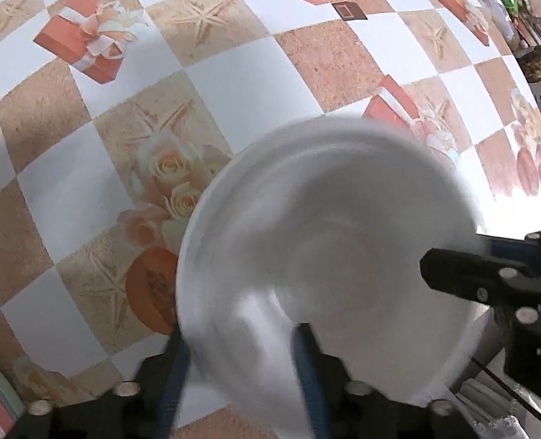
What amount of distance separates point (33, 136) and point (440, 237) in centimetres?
23.2

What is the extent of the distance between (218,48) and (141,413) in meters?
0.188

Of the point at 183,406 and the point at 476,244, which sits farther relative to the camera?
the point at 183,406

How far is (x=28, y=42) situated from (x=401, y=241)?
11.00 inches

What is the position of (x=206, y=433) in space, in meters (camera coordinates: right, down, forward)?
(-0.037, 0.131, 0.147)

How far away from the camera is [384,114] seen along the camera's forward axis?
18.0 cm

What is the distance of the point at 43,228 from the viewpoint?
136mm

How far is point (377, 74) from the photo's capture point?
0.597 ft

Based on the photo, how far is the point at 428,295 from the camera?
13.4cm

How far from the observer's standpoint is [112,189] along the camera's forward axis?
5.74 inches

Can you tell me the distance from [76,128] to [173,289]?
0.111 metres

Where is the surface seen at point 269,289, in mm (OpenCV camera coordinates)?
(0, 35, 148)

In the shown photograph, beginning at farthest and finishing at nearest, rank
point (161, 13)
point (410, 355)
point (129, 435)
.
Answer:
point (161, 13), point (410, 355), point (129, 435)

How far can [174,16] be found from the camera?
15.8cm

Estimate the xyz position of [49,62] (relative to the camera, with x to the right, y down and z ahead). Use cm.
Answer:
(-14.3, -11.3, 14.0)

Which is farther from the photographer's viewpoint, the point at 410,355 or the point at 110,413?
the point at 410,355

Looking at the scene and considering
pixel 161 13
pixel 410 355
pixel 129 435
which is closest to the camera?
pixel 129 435

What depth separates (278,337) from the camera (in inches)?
5.57

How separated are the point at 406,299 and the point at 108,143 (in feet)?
0.600

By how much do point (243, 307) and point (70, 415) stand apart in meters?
0.092

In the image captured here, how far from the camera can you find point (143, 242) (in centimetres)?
14.8

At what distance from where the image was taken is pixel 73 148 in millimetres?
142
